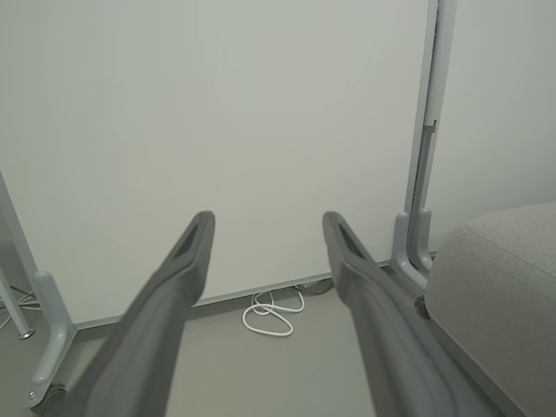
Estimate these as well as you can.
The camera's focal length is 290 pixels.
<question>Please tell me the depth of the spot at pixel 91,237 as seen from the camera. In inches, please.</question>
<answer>25.1</answer>
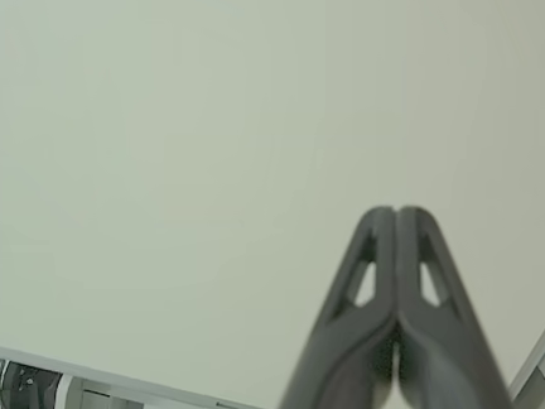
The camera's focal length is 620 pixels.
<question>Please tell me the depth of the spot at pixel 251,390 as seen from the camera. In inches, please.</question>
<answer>39.1</answer>
